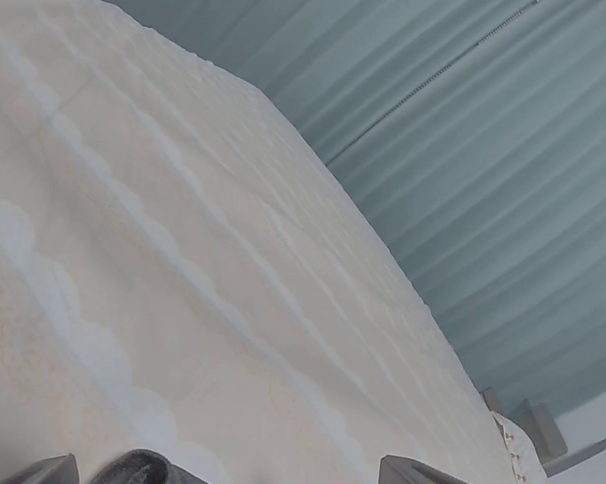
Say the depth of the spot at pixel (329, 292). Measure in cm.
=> 32.2 cm.
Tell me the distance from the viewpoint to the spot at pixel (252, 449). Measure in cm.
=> 12.0 cm.
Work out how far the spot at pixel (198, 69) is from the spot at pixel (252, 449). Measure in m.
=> 0.614 m.
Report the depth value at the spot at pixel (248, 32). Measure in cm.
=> 135.1 cm.
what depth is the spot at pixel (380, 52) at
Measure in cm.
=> 126.1 cm.
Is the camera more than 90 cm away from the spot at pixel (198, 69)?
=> No.
